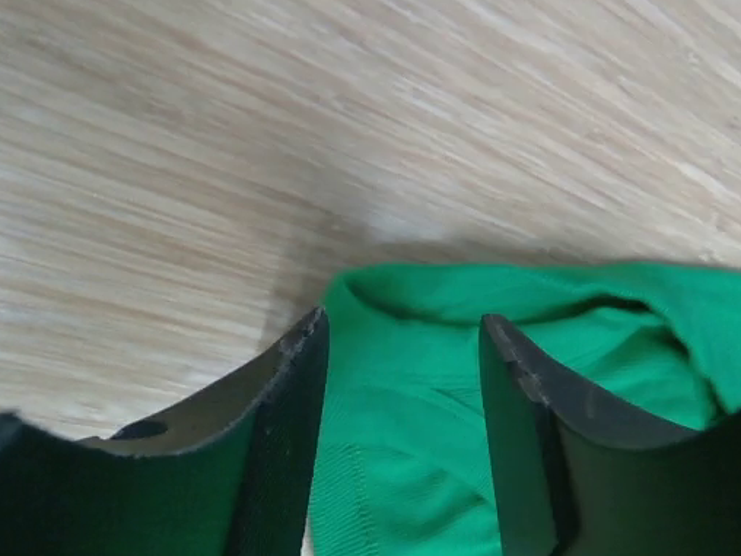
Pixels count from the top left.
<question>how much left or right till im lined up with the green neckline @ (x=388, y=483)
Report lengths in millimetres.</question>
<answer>Left 8 mm</answer>
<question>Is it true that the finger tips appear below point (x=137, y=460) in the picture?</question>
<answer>No</answer>
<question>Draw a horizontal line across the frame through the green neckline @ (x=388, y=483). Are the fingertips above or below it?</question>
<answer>Above</answer>
